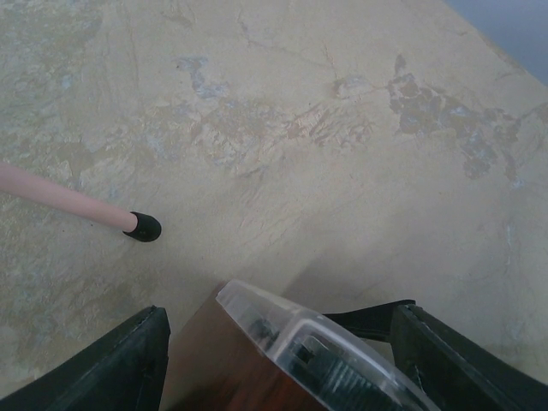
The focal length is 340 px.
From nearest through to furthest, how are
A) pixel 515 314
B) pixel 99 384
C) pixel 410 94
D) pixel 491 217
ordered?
pixel 99 384, pixel 515 314, pixel 491 217, pixel 410 94

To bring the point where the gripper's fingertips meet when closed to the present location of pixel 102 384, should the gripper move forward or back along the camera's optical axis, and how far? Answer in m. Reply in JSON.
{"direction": "back", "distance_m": 0.034}

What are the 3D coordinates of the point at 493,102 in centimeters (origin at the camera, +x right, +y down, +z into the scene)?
(26.9, -12.8, 40.8)

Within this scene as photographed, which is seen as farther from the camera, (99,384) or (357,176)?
(357,176)

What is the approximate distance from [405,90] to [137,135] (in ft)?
0.962

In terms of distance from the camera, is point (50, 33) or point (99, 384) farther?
point (50, 33)

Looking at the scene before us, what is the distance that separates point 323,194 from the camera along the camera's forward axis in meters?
0.304

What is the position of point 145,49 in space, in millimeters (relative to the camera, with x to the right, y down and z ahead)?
(-128, -154, 325)

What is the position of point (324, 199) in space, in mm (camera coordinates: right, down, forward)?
(45, -6, 302)

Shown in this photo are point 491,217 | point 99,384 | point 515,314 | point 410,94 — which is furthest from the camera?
point 410,94

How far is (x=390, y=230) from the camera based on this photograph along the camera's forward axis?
30.5 cm

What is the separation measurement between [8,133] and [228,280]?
211 mm

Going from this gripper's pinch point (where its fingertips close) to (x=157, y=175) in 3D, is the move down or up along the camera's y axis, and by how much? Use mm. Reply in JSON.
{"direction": "up", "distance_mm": 59}

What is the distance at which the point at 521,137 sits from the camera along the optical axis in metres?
0.393

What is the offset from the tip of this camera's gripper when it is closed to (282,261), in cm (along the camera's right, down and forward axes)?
(0.4, 1.1, 17.6)

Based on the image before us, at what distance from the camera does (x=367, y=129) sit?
34.6 cm

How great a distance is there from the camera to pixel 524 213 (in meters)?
0.347

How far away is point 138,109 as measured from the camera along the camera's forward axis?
11.73 inches

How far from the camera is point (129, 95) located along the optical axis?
0.989ft

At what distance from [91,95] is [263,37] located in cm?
18.8

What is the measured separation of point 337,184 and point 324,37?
0.192m

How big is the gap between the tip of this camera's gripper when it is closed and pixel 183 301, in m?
0.167

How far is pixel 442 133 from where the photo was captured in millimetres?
368

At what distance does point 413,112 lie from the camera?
37.1 cm

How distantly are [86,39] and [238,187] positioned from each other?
20.7cm

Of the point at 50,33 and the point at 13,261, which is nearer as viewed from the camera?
the point at 13,261

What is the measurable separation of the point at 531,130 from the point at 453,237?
20.6 centimetres
